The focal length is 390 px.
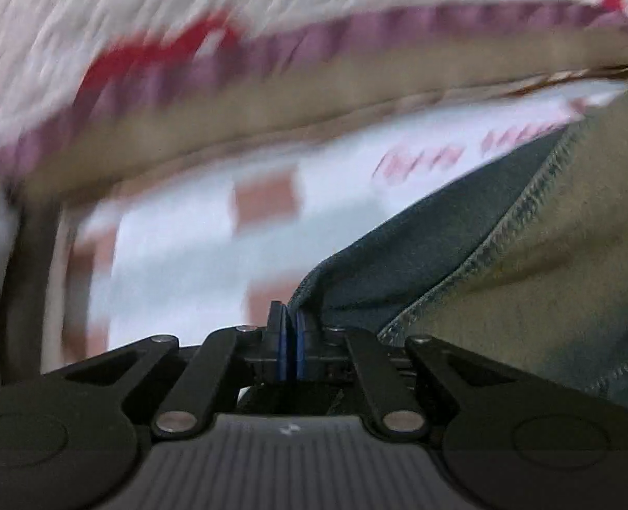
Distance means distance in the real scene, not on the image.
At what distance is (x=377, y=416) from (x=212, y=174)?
41.9 cm

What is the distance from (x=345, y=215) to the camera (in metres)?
0.382

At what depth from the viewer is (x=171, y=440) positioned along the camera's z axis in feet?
0.193

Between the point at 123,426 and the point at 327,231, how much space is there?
0.325 metres

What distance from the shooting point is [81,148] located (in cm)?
40.2

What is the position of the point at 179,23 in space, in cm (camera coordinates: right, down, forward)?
(-13.3, -23.2, 32.2)

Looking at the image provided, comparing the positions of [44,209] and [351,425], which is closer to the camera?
[351,425]

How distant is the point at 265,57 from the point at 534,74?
1.283ft

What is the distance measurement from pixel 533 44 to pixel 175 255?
0.535 metres

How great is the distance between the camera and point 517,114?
42.9 cm

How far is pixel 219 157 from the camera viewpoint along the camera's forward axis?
1.499 ft

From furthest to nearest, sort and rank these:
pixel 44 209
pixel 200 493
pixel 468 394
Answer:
pixel 44 209 → pixel 468 394 → pixel 200 493

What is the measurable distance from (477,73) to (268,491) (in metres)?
0.531

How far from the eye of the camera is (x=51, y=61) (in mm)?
303

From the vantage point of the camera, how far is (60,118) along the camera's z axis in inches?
13.52

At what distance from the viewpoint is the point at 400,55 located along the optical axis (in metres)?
0.406

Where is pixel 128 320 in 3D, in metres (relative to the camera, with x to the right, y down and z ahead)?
(-0.180, 0.067, 0.346)

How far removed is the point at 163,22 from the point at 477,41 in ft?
1.221

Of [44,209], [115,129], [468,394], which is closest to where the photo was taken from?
[468,394]

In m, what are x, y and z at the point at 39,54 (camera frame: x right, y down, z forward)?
(-0.288, -0.206, 0.291)

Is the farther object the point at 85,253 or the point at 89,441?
the point at 85,253

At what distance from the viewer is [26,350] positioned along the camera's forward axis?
0.785 ft
